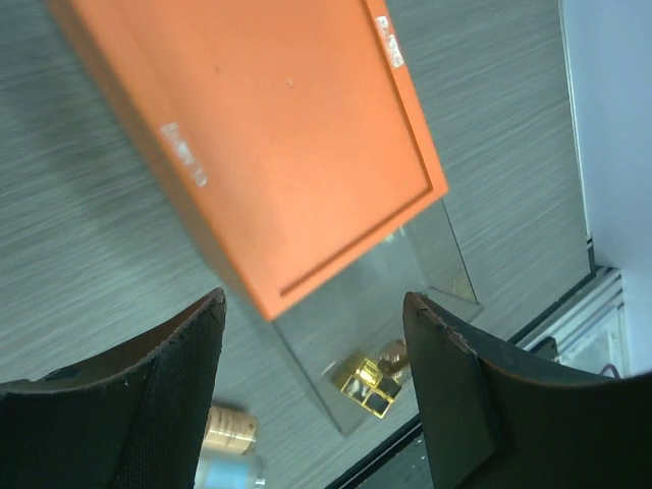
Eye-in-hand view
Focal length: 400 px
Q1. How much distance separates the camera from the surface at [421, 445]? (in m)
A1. Roughly 0.535 m.

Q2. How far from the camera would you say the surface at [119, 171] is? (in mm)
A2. Roughly 318 mm.

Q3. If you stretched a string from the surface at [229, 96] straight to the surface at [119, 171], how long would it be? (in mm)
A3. Roughly 156 mm.

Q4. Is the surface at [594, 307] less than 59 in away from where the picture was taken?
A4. Yes.

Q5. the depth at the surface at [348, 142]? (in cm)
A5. Roughly 25.1 cm.

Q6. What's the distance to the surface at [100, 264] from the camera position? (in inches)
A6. Roughly 12.7 in.

